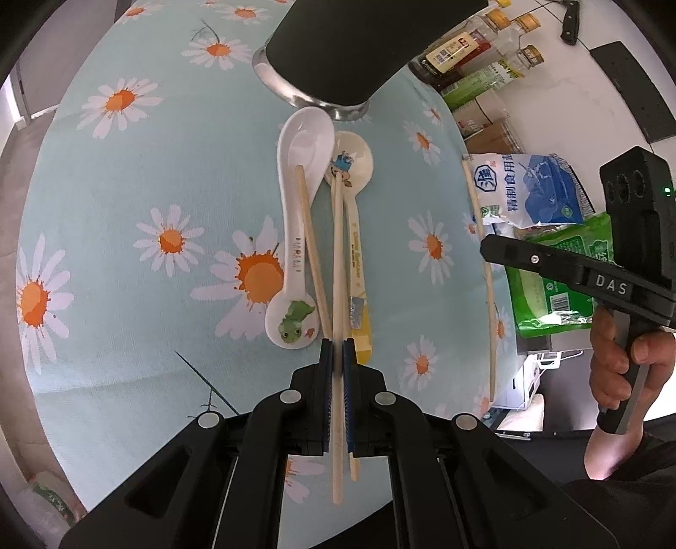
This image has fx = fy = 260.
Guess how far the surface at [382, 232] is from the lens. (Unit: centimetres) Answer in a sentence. The surface at [382, 232] sits about 18.9 cm away.
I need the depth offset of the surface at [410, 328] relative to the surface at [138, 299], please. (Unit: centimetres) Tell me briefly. by 9.1 cm
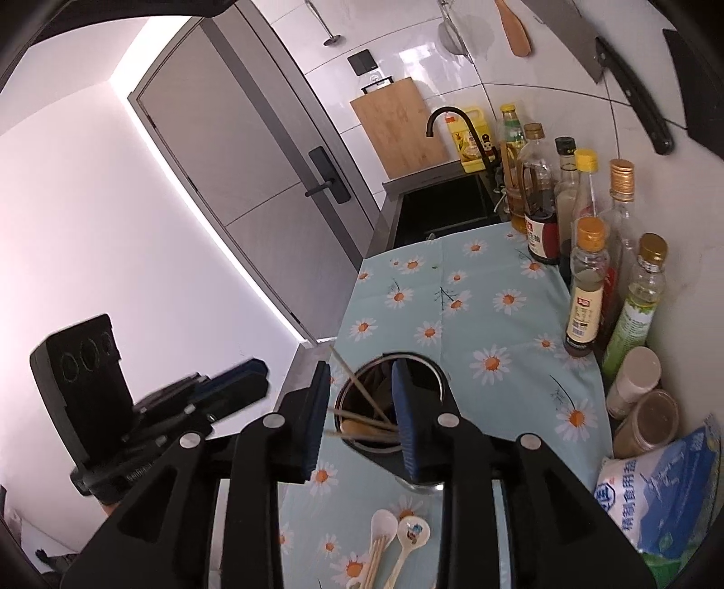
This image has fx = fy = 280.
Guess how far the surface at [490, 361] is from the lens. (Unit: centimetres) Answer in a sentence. The surface at [490, 361] sits about 37.8 cm away.
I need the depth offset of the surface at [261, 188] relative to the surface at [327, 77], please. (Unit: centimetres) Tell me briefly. by 43.5 cm
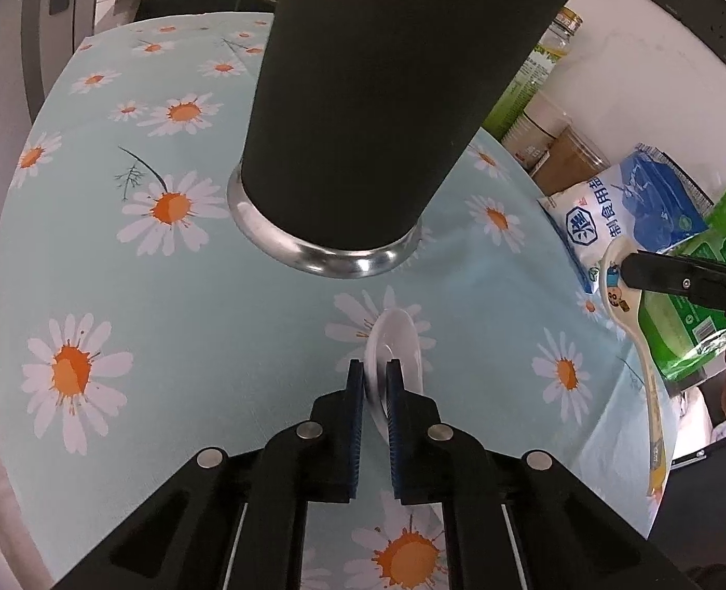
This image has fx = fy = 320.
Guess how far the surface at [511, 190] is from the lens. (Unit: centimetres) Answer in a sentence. The surface at [511, 190] sits about 28.2 cm away.
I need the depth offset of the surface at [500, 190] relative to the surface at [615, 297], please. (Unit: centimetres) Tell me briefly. by 14.2 cm
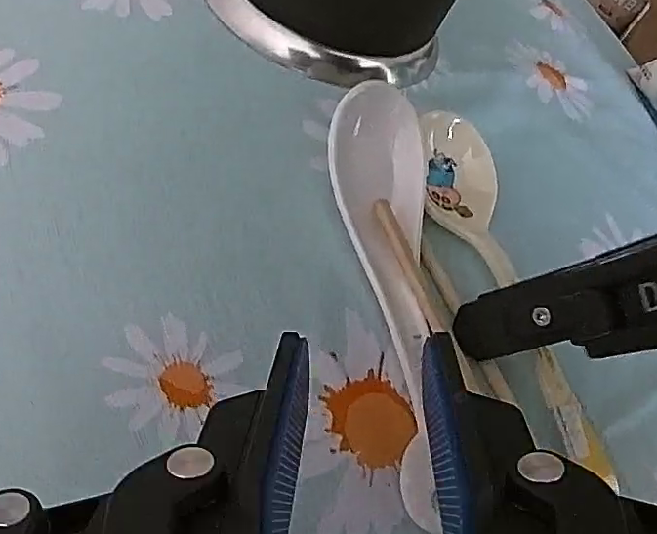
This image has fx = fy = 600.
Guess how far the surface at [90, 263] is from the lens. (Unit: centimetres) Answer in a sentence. The surface at [90, 263] sits about 15.8 cm away.
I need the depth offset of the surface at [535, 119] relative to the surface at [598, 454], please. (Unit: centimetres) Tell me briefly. by 11.1 cm
